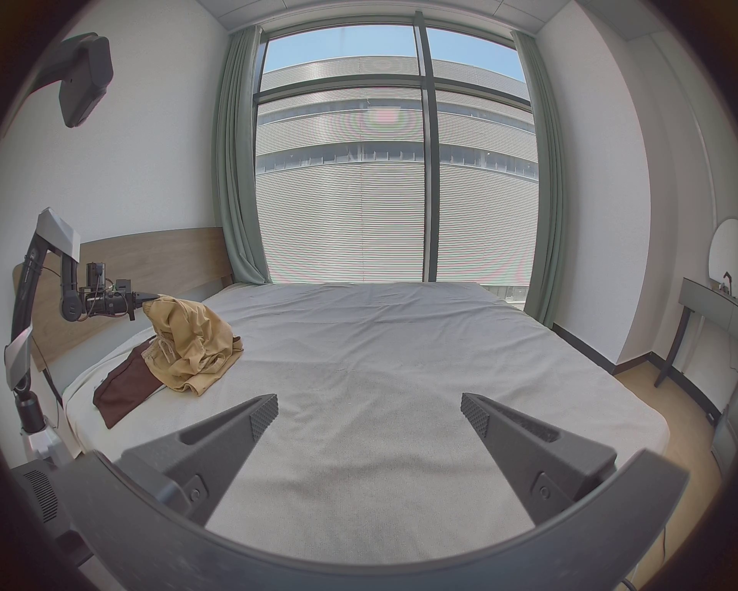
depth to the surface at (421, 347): 0.6 m.
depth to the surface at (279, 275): 1.5 m.
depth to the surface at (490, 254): 1.4 m.
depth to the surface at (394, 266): 1.6 m.
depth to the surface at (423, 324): 0.8 m.
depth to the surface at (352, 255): 1.5 m.
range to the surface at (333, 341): 0.7 m.
